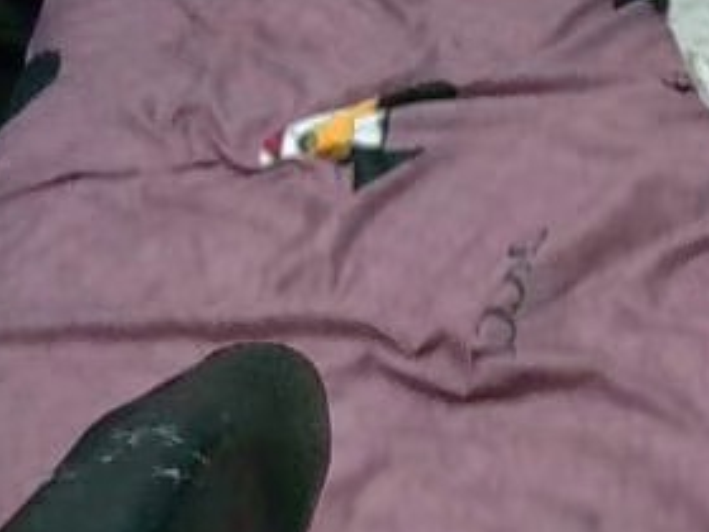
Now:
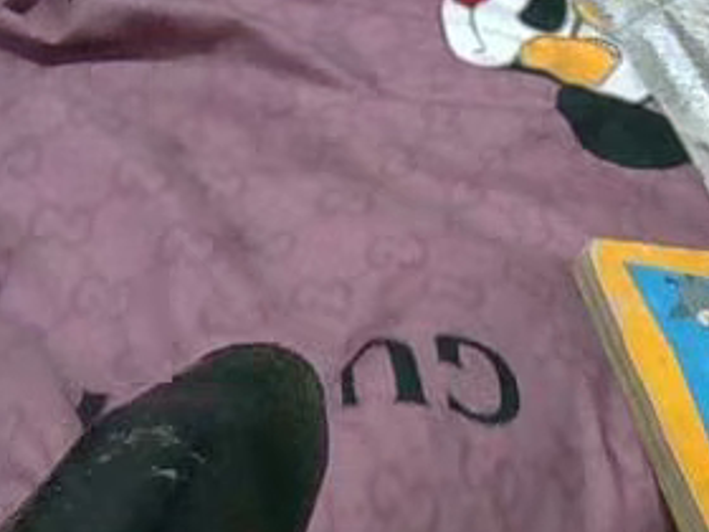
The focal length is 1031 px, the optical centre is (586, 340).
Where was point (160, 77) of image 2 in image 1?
[542, 420]
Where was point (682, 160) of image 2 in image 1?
out of view
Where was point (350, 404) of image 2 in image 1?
out of view
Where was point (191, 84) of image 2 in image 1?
[566, 427]
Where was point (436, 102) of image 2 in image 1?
out of view
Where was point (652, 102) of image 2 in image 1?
out of view
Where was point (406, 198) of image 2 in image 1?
out of view
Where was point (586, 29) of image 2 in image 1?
out of view
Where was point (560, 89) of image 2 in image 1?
out of view
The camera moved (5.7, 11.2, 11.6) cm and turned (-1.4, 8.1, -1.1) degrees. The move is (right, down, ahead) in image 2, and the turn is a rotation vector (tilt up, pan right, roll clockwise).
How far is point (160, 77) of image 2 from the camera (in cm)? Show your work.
In image 1: (542, 420)
Lens distortion: small
With the camera's turn undone = (542, 420) rotated by (1.4, -8.1, 1.1) degrees = (393, 393)
Parallax in y = 393 - 77 = 316 px
Pixels from centre = 393 - 340 = 53 px
Depth = (focal length * move down - pixels from centre * move ahead) / parallax = (1031 * 11.2 - 53 * 11.6) / 316 = (11547.2 - 614.8) / 316 = 10932.4 / 316 = 34.6 cm
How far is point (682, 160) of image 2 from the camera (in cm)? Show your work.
In image 1: out of view, so can't triangulate
Depth ≈ 37.3 cm
